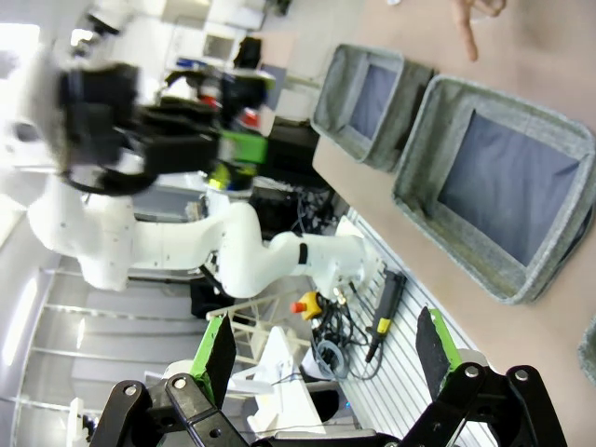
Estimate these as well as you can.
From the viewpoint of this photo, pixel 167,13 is 177.0 inches away.
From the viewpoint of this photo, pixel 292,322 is 111.0 inches away.
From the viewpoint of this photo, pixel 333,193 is 100.0 inches away.
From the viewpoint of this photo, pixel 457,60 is 19.5 inches away.
